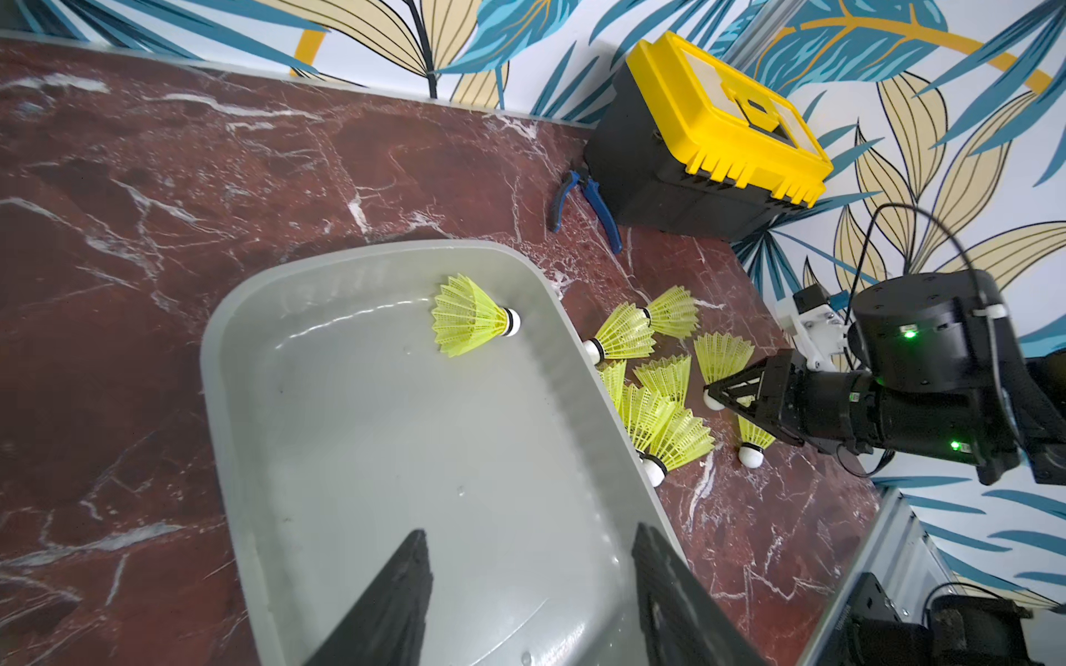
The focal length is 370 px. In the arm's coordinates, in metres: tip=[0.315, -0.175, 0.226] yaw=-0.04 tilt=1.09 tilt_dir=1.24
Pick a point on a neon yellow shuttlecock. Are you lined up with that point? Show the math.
Neon yellow shuttlecock: pixel (623, 336)
Going straight down, the gripper lands at: (380, 562)
Error right in the picture ≈ 0.202 m
Error up in the picture ≈ 0.198 m
Picture right, in the arm's axes = (cos(yaw), sin(yaw)) = (cos(-0.04), sin(-0.04)) = (0.999, -0.040)
Picture up, in the arm's axes = (-sin(yaw), cos(yaw)) = (0.040, 0.999)
Move = error right · picture right + error up · picture up = 0.202 · (0.999, -0.040) + 0.198 · (0.040, 0.999) = (0.210, 0.190) m
Goal = tip + move = (0.315, -0.175) + (0.210, 0.190) = (0.525, 0.015) m
Distance to move = √(0.210² + 0.190²) = 0.283 m
Lined up (within 0.02 m)? 0.283 ≥ 0.02, so no
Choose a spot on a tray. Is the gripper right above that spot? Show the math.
Tray: pixel (372, 438)
Going straight down, the gripper lands at: (380, 562)
Error right in the picture ≈ -0.021 m
Error up in the picture ≈ 0.076 m
Picture right, in the arm's axes = (cos(yaw), sin(yaw)) = (cos(-0.04), sin(-0.04)) = (0.999, -0.040)
Picture up, in the arm's axes = (-sin(yaw), cos(yaw)) = (0.040, 0.999)
Move = error right · picture right + error up · picture up = -0.021 · (0.999, -0.040) + 0.076 · (0.040, 0.999) = (-0.018, 0.077) m
Goal = tip + move = (0.315, -0.175) + (-0.018, 0.077) = (0.297, -0.098) m
Distance to move = √((-0.018)² + 0.077²) = 0.079 m
Lined up (within 0.02 m)? 0.079 ≥ 0.02, so no
